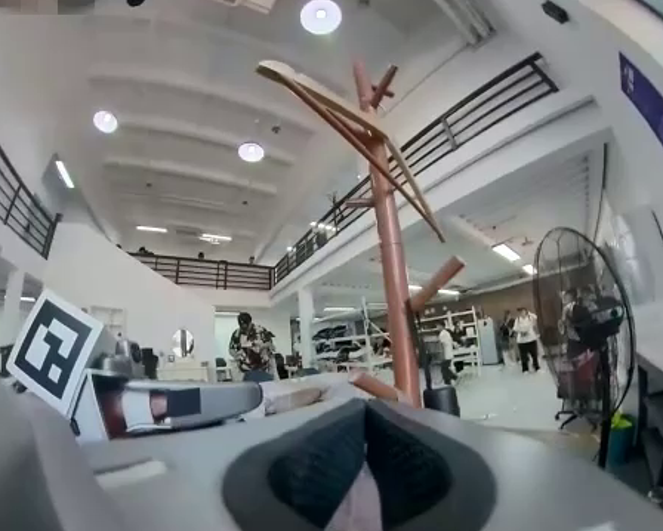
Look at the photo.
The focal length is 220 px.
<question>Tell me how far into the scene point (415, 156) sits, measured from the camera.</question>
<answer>280.7 centimeters</answer>
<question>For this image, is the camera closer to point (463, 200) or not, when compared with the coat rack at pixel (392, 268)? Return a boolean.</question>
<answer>false</answer>
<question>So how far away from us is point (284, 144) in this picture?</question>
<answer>572.5 centimeters</answer>
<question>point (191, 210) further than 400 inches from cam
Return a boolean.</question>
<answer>false</answer>
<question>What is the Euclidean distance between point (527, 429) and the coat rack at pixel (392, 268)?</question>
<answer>299.7 centimeters</answer>
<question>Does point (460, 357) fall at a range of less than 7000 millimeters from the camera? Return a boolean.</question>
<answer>true</answer>
